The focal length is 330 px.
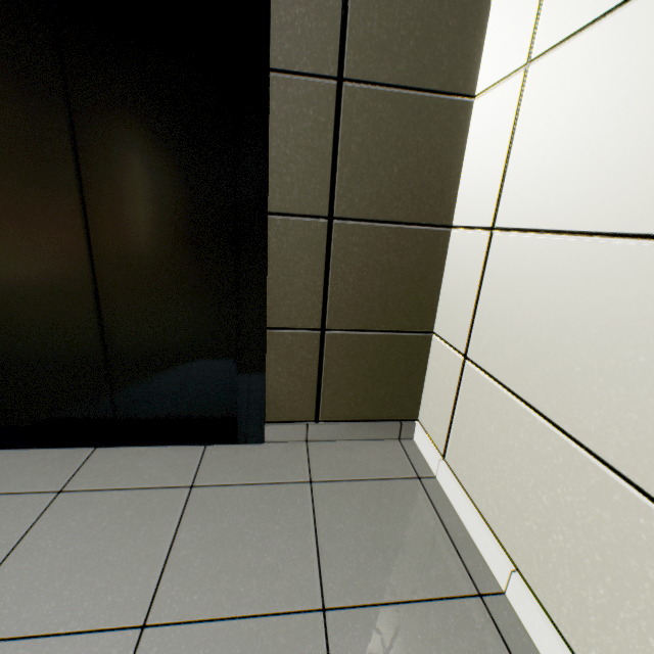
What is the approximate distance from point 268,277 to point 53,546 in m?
1.21

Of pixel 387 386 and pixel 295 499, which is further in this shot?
pixel 387 386

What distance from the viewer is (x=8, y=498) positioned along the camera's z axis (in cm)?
126

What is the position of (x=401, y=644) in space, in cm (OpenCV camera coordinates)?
(20, 88, 90)

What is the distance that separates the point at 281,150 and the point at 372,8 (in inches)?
22.9

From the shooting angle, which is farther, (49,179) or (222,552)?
(49,179)

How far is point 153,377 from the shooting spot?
164 centimetres

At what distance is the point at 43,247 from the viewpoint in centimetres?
140

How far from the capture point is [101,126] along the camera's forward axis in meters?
1.29

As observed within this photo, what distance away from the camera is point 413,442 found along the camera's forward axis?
175cm

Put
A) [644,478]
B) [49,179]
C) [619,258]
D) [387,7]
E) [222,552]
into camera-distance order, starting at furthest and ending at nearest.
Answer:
[49,179] → [387,7] → [222,552] → [619,258] → [644,478]

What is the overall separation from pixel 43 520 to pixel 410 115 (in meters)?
2.06

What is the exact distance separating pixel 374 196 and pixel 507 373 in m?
0.87

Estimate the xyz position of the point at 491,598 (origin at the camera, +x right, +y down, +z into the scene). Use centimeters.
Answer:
(52, 86, 103)

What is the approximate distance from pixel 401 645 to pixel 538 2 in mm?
1918

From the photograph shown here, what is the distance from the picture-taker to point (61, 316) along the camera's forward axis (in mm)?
1490

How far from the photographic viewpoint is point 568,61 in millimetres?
881

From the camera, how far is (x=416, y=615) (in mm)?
972

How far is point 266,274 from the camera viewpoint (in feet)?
4.60

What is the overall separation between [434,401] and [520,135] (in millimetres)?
1117

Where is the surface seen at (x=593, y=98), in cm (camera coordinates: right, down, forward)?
(66, -56, 81)

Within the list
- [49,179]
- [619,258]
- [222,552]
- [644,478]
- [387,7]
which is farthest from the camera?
[49,179]

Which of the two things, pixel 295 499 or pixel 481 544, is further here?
pixel 295 499
